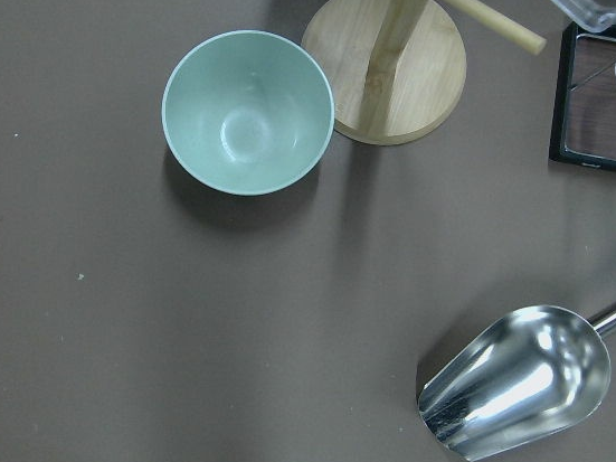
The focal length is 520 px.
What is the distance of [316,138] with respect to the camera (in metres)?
0.41

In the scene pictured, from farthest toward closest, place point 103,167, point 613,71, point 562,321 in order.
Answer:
1. point 613,71
2. point 103,167
3. point 562,321

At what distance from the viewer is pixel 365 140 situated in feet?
1.50

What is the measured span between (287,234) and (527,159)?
225mm

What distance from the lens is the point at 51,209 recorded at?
0.44 m

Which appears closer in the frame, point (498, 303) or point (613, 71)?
point (498, 303)

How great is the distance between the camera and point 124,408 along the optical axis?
0.42m

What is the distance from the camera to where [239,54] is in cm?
42.3

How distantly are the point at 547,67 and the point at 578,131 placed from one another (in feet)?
0.22

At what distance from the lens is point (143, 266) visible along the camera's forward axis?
1.426 ft

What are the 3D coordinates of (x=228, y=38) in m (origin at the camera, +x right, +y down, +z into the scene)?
(-0.064, -0.154, 0.411)

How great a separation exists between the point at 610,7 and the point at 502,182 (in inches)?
9.74

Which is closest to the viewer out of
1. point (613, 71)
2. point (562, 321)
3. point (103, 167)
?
point (562, 321)

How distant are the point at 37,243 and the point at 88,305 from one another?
0.230 feet

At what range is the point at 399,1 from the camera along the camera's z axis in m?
0.36

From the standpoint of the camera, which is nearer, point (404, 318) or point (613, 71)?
point (404, 318)

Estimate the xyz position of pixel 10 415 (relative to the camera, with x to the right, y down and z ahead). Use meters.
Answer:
(-0.241, 0.150, 0.412)

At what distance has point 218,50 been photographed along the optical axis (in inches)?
16.34

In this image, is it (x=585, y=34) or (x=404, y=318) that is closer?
(x=404, y=318)

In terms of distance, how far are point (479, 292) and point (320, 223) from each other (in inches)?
5.85

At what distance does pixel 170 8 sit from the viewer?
0.47 metres

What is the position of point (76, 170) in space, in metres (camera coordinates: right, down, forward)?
(-0.201, -0.053, 0.443)

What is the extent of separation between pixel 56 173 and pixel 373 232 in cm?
28.0
